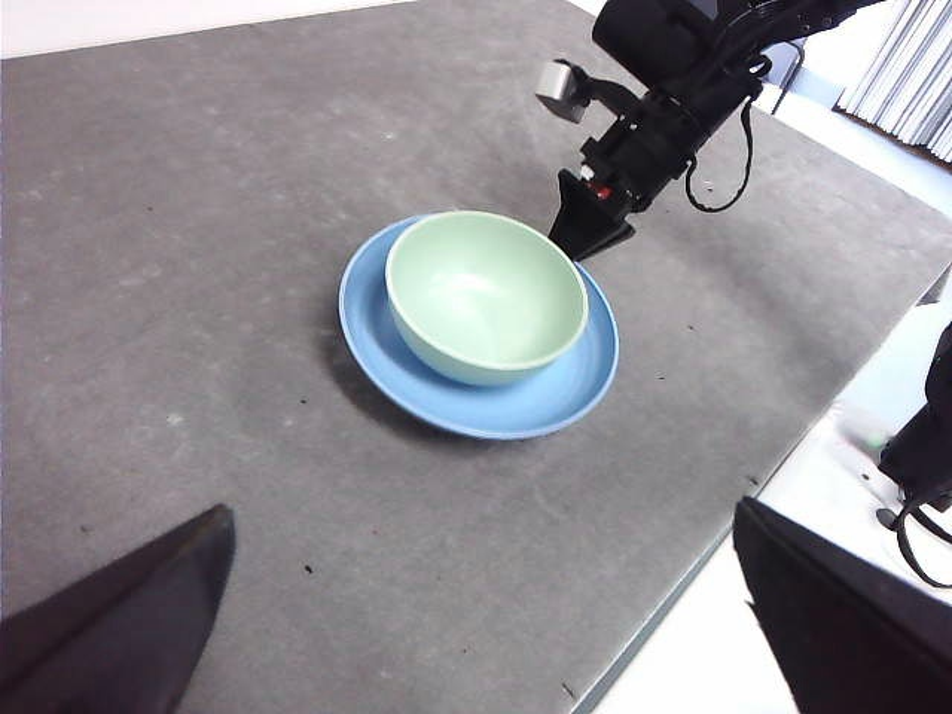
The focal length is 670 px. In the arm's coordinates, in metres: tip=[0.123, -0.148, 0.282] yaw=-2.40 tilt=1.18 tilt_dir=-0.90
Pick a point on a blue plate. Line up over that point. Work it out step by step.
Blue plate: pixel (522, 408)
Going straight down, the gripper lands: below the image
Error right in the image ≈ 0.067 m
Error up in the image ≈ 0.258 m
Image right, in the arm's axes = (cos(yaw), sin(yaw)) = (cos(-2.40), sin(-2.40)) = (-0.737, -0.675)
Image up, in the arm's axes = (-sin(yaw), cos(yaw)) = (0.675, -0.737)
Move = error right * image right + error up * image up = 0.067 * (-0.737, -0.675) + 0.258 * (0.675, -0.737) = (0.125, -0.235) m
Target = tip + move = (0.123, -0.148) + (0.125, -0.235) = (0.248, -0.383) m
Distance to move = sqrt(0.125^2 + (-0.235)^2) = 0.266 m
Lined up before moving (within 0.02 m)? 0.266 >= 0.02, so no
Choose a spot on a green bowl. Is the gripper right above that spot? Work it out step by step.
Green bowl: pixel (484, 296)
Going straight down, the gripper lands: below the image
Error right in the image ≈ 0.036 m
Error up in the image ≈ 0.351 m
Image right, in the arm's axes = (cos(yaw), sin(yaw)) = (cos(-2.40), sin(-2.40)) = (-0.737, -0.675)
Image up, in the arm's axes = (-sin(yaw), cos(yaw)) = (0.675, -0.737)
Move = error right * image right + error up * image up = 0.036 * (-0.737, -0.675) + 0.351 * (0.675, -0.737) = (0.210, -0.283) m
Target = tip + move = (0.123, -0.148) + (0.210, -0.283) = (0.333, -0.431) m
Distance to move = sqrt(0.210^2 + (-0.283)^2) = 0.352 m
Lined up (within 0.02 m)? 0.352 >= 0.02, so no
